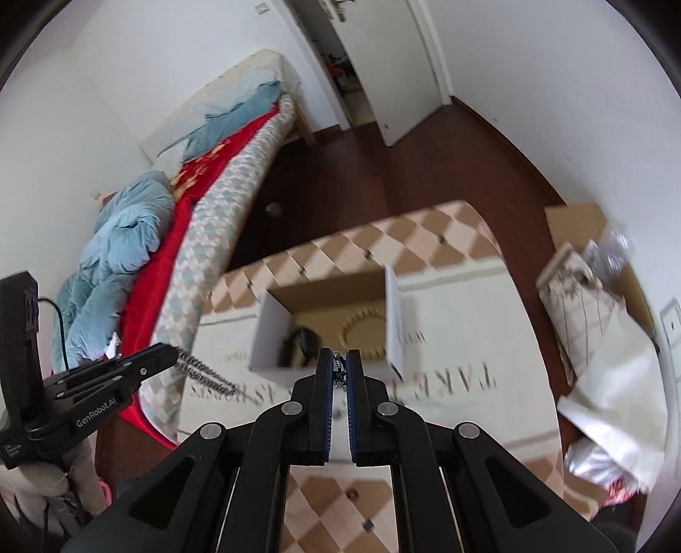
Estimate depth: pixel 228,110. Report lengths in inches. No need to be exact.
It's roughly 62 in from the lens.
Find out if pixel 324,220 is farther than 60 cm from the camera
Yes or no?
Yes
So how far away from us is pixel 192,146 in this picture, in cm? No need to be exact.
Maybe 159 cm.
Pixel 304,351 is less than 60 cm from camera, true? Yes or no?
Yes
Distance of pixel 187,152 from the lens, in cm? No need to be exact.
Roughly 161 cm.
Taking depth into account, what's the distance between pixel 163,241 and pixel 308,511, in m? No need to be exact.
Approximately 0.86 m.
